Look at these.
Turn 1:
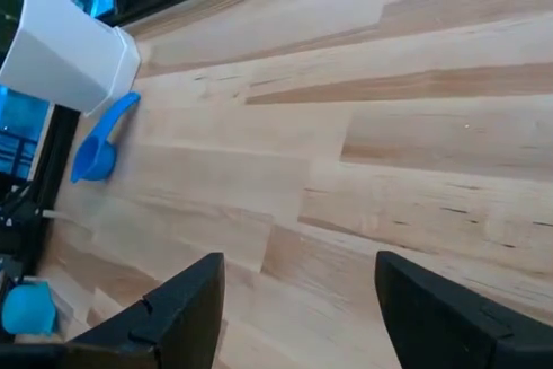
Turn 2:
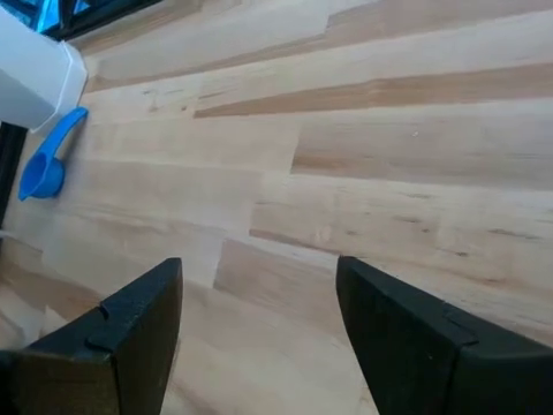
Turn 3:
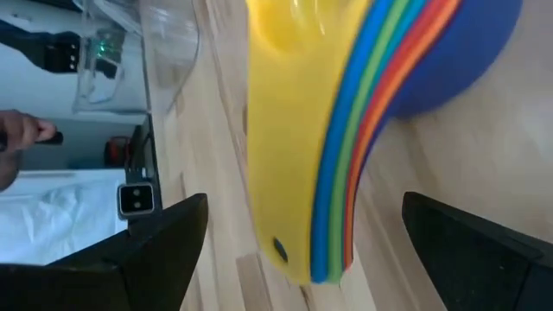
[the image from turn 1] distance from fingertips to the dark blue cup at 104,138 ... 42.8 cm.
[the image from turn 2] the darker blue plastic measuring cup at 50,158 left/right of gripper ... Left.
